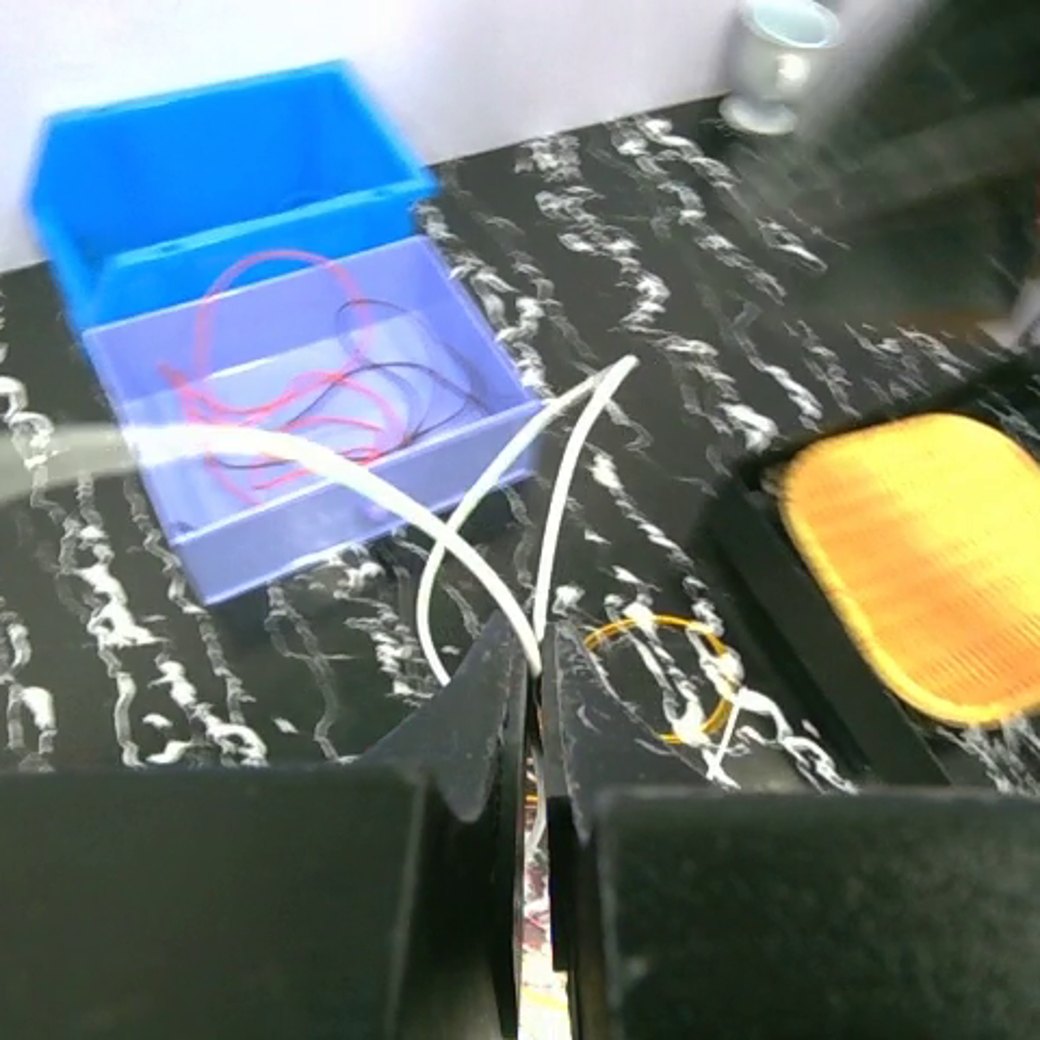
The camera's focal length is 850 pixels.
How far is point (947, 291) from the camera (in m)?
0.272
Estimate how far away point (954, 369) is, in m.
0.692
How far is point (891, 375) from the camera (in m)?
0.678
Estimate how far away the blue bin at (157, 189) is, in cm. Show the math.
True size ~ 24.7 cm
Edge pixels: (39, 232), (393, 130)
Size in pixels = sqrt((393 - 39)**2 + (232 - 130)**2) = 368 px
Depth = focal length * true size / size in pixels = 850 * 24.7 / 368 = 57.1 cm
